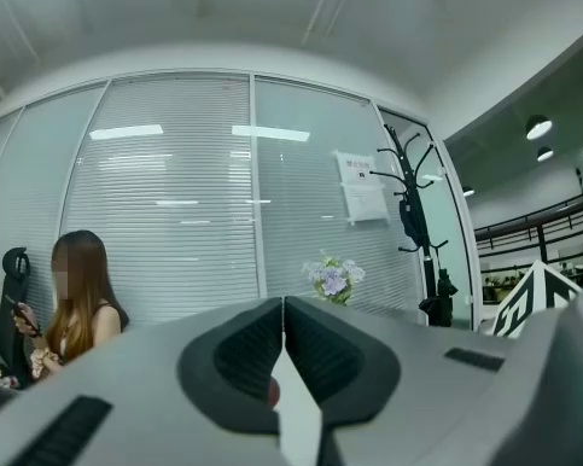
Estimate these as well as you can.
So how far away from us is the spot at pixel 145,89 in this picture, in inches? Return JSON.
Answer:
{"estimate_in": 28.4}
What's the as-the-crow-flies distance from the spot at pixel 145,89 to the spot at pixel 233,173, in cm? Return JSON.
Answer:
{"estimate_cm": 85.7}
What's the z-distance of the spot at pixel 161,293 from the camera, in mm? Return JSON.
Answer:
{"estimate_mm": 670}
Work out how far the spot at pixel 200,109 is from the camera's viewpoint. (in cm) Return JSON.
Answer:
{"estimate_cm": 82.7}
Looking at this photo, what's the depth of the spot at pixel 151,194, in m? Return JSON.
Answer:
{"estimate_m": 0.702}
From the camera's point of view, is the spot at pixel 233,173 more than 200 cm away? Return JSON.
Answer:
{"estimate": false}
